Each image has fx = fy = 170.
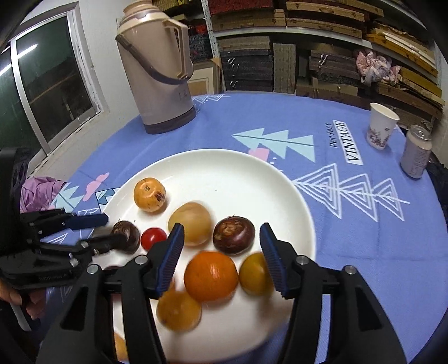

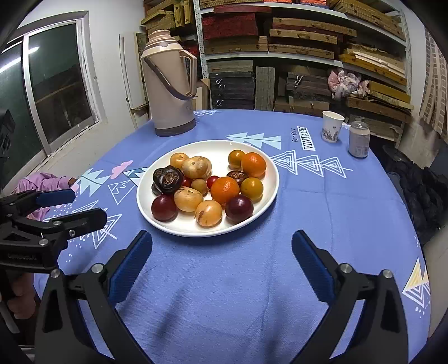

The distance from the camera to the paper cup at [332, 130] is 411 mm.
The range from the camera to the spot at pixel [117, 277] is 63 mm.
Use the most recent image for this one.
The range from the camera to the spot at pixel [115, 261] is 71 mm.
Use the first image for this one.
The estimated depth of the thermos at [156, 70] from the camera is 288 mm.
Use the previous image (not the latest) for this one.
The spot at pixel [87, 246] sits 108 mm from the camera.
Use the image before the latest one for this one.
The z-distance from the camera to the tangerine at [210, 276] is 116 mm.
